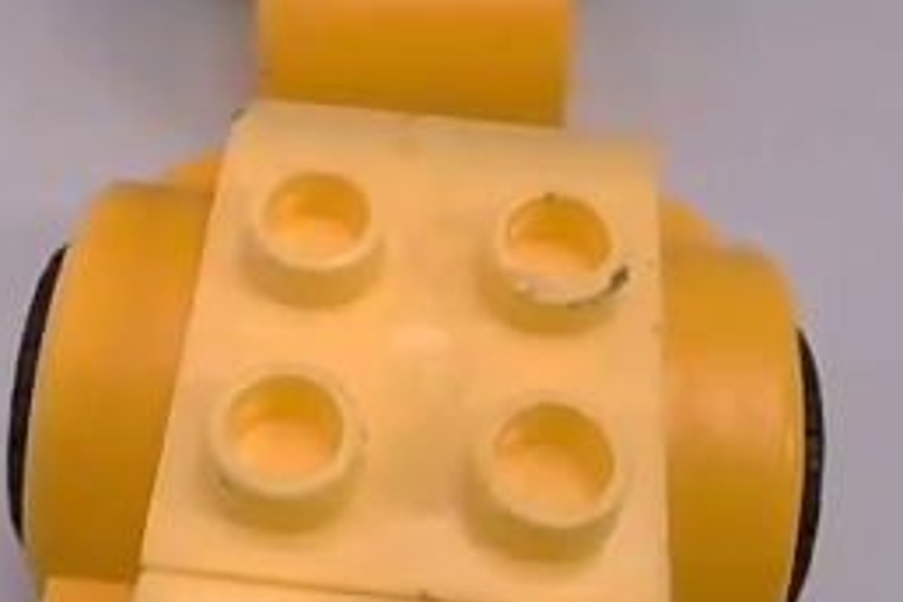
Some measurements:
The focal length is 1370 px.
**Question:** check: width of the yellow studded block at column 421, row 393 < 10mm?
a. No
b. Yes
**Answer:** a

